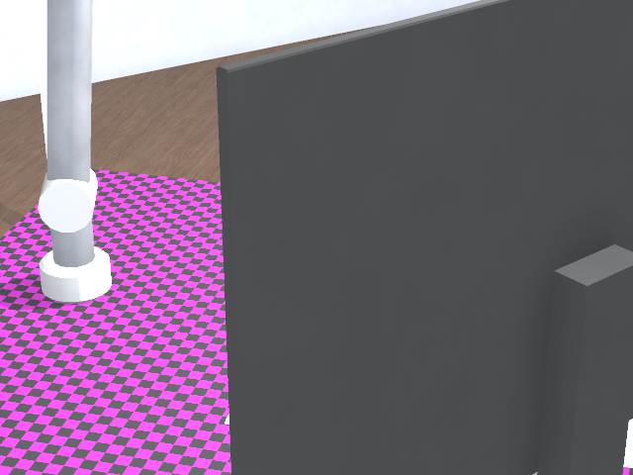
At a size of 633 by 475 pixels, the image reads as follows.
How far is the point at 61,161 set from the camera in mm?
1280

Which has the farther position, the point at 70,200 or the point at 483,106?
the point at 70,200

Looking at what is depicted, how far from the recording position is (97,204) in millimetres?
1550

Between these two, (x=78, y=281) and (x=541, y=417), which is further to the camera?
(x=78, y=281)

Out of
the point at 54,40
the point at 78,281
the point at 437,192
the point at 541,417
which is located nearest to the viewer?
the point at 437,192

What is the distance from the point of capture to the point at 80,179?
1293mm

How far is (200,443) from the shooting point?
1.115 meters

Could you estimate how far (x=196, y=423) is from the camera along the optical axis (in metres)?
1.142

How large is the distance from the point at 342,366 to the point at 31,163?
2700 mm

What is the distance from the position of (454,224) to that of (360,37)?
135 millimetres

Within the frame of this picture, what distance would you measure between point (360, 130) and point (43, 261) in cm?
75.9

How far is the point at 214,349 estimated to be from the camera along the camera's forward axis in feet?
4.109

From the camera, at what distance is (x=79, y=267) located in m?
1.328

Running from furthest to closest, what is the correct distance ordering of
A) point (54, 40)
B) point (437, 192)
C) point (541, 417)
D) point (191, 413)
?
point (54, 40), point (191, 413), point (541, 417), point (437, 192)

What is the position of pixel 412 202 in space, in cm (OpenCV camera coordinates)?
(4.9, -1.8, 68.6)

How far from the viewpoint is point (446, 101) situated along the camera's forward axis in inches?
26.65

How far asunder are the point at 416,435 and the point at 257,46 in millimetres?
3415

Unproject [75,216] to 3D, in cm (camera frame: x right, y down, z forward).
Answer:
(-23.3, -2.1, 129.6)

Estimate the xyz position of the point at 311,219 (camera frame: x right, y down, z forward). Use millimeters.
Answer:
(-3, -9, 643)

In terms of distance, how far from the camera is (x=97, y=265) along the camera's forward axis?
4.370 ft

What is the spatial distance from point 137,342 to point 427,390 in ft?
1.857

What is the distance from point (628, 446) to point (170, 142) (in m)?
2.426
